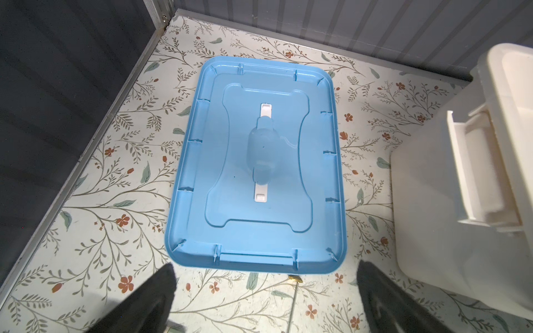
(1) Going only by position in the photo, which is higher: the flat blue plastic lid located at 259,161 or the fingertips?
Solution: The flat blue plastic lid located at 259,161.
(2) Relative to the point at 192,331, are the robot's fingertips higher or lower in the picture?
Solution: Higher.
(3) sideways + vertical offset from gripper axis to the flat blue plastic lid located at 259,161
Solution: 0.8cm to the left; 3.9cm down.
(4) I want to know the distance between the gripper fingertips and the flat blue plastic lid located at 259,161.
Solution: 21.4cm.
